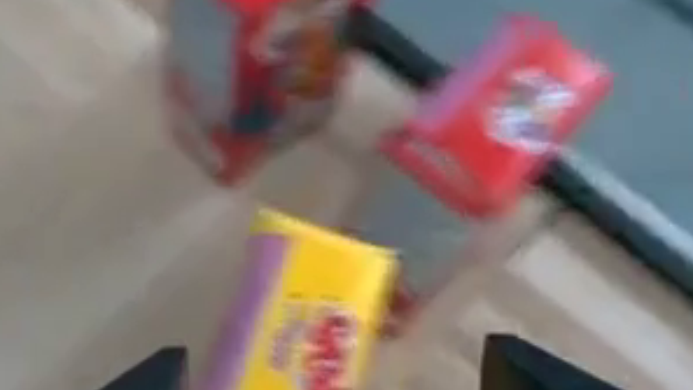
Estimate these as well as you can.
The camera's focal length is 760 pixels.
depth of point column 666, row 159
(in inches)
That's 66.4 inches.
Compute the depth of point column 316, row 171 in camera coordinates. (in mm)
Point column 316, row 171 sits about 356 millimeters away.
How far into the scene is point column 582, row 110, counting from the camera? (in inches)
I'd estimate 9.4 inches.
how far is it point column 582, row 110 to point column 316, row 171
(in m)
Around 0.145 meters.
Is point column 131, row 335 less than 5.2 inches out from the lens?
no
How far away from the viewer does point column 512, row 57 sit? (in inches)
About 9.5 inches.
